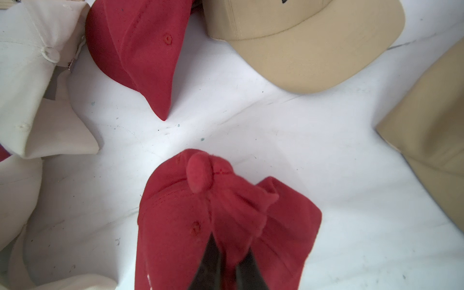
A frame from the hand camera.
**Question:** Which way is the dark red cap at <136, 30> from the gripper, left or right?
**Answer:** left

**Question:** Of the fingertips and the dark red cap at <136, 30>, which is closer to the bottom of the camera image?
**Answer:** the fingertips

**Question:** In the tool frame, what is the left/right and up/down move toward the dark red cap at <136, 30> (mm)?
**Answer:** left 76 mm / up 103 mm

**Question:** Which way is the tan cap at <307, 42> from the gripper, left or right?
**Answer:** right

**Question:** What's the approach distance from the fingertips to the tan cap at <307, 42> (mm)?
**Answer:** 135 mm

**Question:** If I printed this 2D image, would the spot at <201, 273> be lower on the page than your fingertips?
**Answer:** yes

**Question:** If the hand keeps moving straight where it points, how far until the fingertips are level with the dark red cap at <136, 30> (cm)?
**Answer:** 9.4 cm

